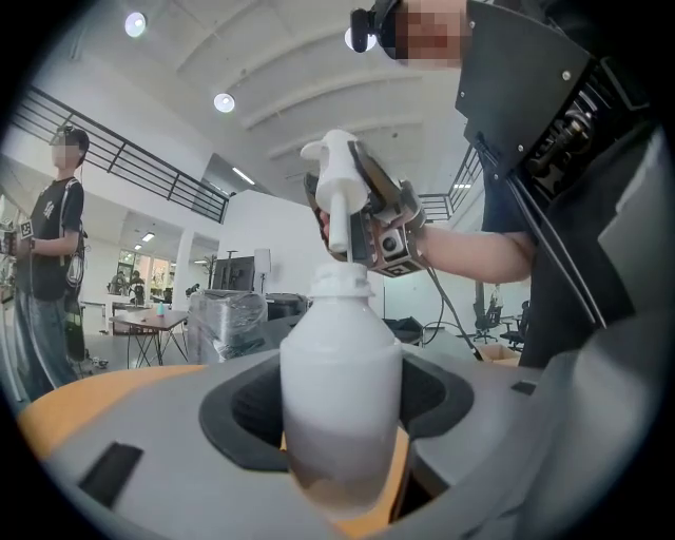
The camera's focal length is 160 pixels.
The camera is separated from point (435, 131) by 4.53 meters.
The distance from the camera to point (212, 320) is 1.36 meters.
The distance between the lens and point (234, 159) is 5.20 meters.
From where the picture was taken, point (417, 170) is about 7.03 meters away.
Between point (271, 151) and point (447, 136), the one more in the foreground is point (447, 136).
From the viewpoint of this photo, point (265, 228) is 4.21 meters away.
